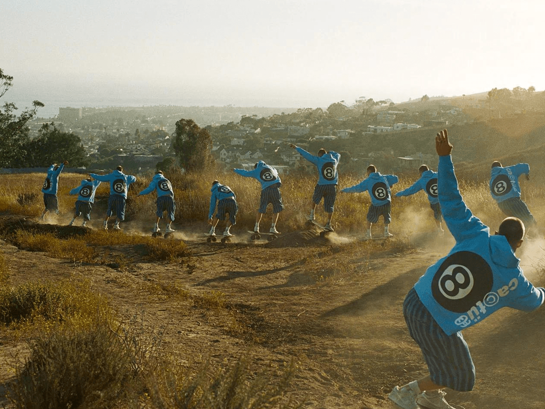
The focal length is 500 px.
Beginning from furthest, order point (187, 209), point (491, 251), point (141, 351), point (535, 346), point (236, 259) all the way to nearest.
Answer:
point (187, 209) > point (236, 259) > point (535, 346) > point (141, 351) > point (491, 251)

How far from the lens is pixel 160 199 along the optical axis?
48.2 ft

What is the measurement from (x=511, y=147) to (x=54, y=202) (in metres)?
58.4

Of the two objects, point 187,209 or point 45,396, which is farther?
point 187,209

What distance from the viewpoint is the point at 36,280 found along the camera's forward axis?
8.75 m

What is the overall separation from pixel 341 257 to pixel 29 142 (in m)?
52.8

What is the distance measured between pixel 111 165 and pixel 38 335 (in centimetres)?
6452

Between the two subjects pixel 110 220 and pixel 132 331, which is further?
pixel 110 220

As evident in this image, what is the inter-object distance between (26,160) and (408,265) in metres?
54.5

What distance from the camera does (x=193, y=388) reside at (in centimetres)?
318

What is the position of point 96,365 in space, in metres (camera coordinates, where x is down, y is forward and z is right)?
(1.28, 3.97, -1.39)

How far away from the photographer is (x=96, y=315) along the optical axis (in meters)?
5.84

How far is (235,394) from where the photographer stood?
3193 millimetres

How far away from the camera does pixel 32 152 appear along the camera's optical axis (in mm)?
55710

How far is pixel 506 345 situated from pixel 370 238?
24.0 feet

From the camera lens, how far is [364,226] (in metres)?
15.2

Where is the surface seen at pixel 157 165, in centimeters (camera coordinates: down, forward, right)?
(-304, 3878, -889)

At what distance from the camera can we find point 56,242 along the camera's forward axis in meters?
12.1

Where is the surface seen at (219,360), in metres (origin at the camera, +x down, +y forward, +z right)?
(1.71, 5.45, -0.57)

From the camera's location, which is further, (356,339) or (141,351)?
(356,339)

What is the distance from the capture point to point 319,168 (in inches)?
544

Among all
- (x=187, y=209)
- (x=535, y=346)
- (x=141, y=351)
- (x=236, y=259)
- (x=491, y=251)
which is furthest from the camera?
(x=187, y=209)

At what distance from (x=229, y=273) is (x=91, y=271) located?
269cm
